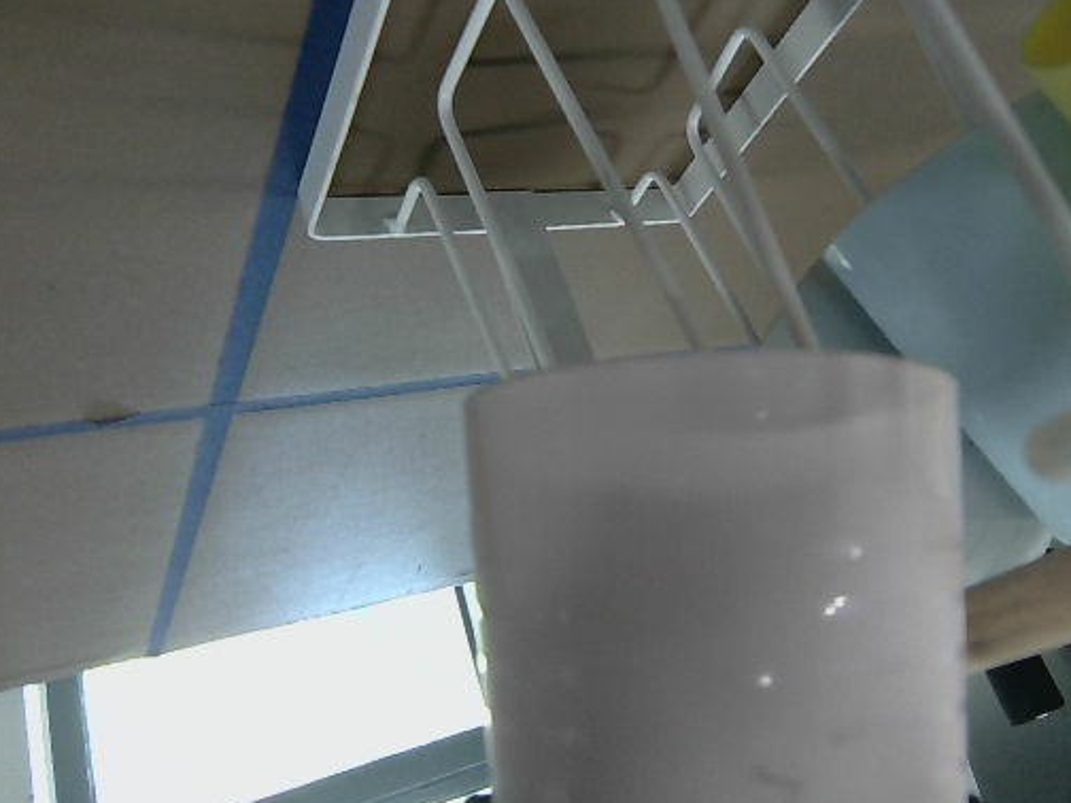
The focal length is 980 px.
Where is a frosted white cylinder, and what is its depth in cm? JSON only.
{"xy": [715, 536], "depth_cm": 10.0}
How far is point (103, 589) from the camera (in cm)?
52.4
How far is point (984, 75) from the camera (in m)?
0.115
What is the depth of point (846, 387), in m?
0.104
